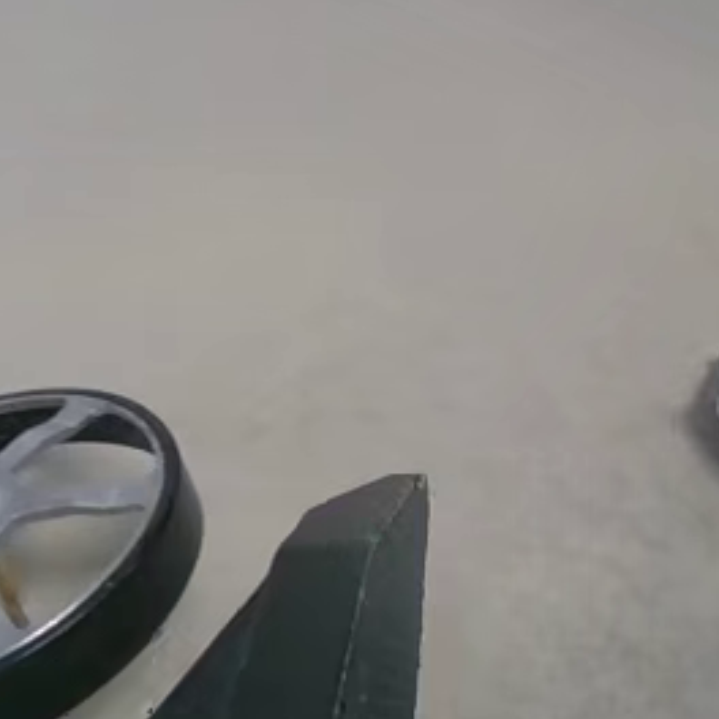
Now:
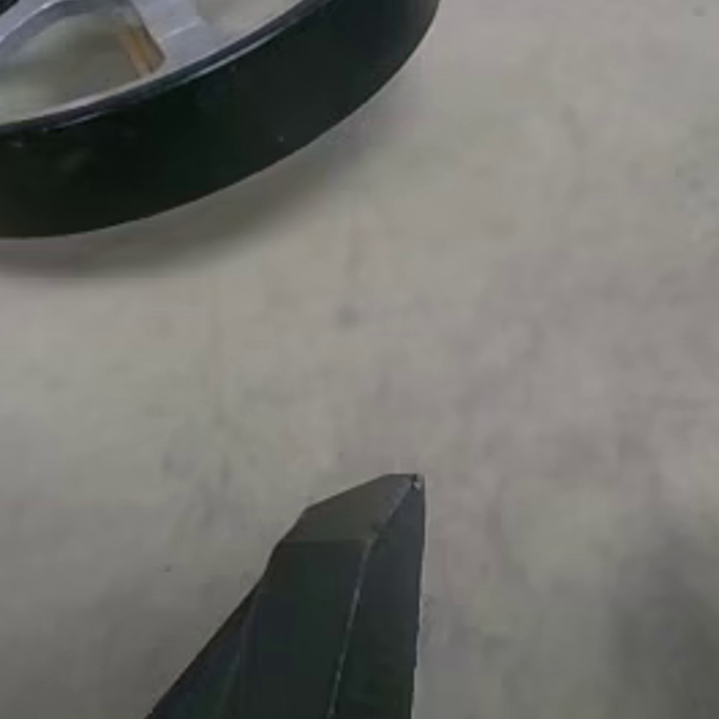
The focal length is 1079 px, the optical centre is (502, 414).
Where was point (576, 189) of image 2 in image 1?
hidden
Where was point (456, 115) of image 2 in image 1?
[231, 611]
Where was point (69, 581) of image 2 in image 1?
out of view
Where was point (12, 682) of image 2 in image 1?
out of view
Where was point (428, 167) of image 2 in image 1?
hidden
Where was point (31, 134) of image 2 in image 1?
out of view
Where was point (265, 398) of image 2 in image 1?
out of view
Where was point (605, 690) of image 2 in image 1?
out of view
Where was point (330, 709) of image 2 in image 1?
on the gripper
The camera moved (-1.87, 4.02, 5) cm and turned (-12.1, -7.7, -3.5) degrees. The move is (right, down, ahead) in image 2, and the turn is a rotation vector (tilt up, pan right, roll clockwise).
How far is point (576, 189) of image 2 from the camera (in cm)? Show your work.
Same point in image 1: hidden, so can't triangulate
Estimated depth ≈ 16.8 cm
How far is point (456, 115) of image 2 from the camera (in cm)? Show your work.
Same point in image 1: (231, 611)
Lens distortion: small
Corrected for the turn = (231, 611) rotated by (12.1, 7.7, 3.5) degrees = (380, 367)
Parallax in y = 367 − 115 = 252 px
Pixels from centre = 367 − 414 = -47 px
Depth = (focal length × move down − pixels from centre × move ahead) ÷ parallax = (1079 × 4.02 − (-47) × 5) ÷ 252 = (4337.58 − (-235)) ÷ 252 = 4572.58 ÷ 252 = 18.1 cm
